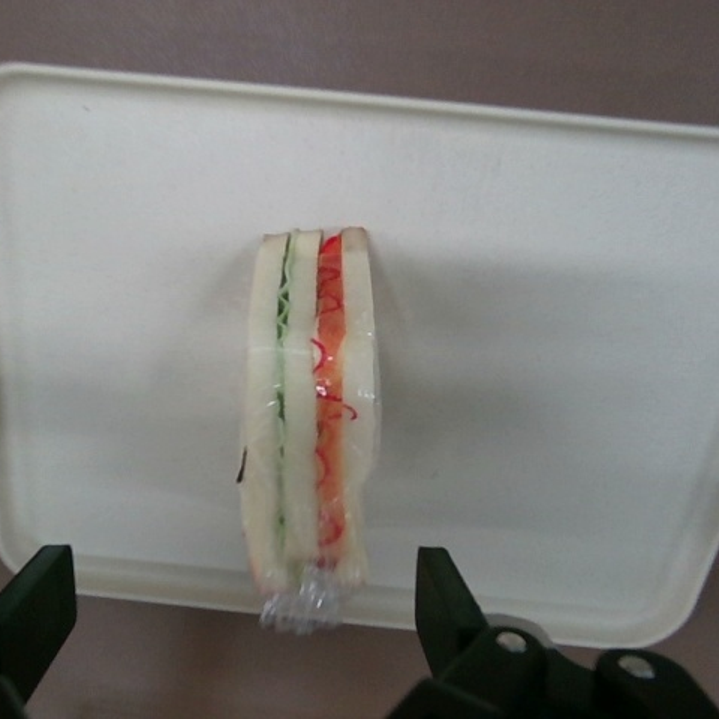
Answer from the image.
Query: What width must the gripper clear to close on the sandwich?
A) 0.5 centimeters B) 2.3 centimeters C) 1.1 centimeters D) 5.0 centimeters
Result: D
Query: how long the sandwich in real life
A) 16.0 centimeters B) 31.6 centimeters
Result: A
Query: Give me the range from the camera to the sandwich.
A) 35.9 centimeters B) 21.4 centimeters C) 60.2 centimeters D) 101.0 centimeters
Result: B
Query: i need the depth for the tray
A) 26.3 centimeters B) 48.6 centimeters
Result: A
